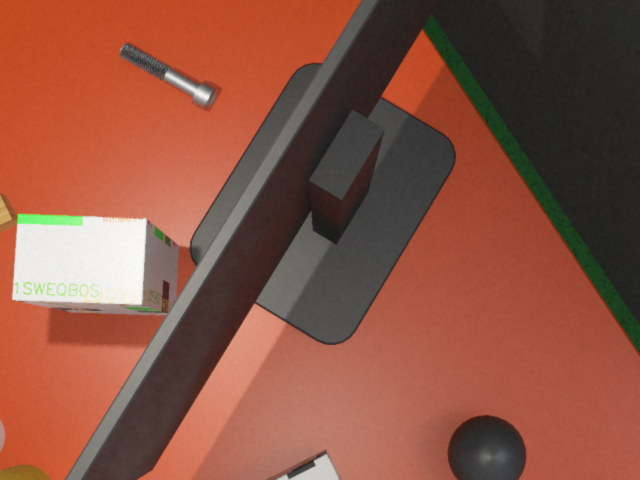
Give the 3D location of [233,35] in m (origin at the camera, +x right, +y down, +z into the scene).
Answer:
(-0.080, -0.189, 1.020)

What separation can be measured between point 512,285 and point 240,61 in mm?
322

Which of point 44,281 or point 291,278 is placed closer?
point 44,281

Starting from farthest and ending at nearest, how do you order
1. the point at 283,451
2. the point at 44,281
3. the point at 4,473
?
the point at 283,451, the point at 4,473, the point at 44,281

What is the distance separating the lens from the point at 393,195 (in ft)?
3.256

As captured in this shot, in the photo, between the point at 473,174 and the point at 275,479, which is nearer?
the point at 275,479

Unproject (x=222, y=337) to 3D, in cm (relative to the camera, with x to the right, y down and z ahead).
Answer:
(-6.9, 6.9, 78.6)

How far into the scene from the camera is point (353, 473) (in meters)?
0.975

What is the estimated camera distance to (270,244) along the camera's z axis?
2.417ft

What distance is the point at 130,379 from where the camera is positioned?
544mm

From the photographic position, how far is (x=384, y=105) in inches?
39.44

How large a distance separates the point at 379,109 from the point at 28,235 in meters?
0.348

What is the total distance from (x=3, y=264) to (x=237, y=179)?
0.225 m

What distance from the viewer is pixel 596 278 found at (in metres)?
1.610

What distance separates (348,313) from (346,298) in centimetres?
1.3

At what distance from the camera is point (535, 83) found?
140.2 centimetres

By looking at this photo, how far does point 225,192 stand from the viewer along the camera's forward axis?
3.258 ft
